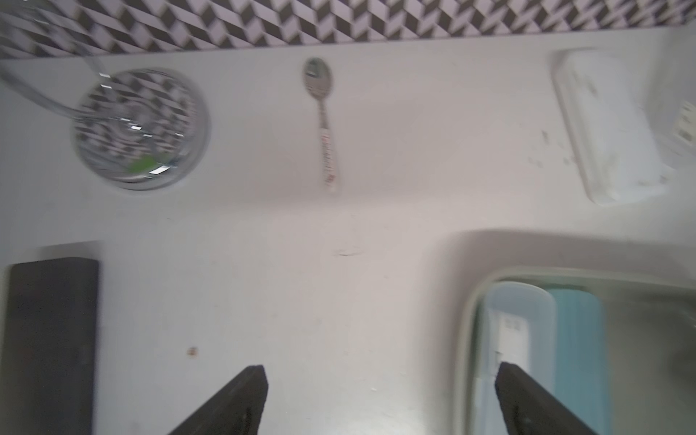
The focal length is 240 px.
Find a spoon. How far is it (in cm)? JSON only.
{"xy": [317, 73], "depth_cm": 34.6}
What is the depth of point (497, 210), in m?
0.322
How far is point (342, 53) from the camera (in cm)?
36.1
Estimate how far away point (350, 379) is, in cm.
27.8
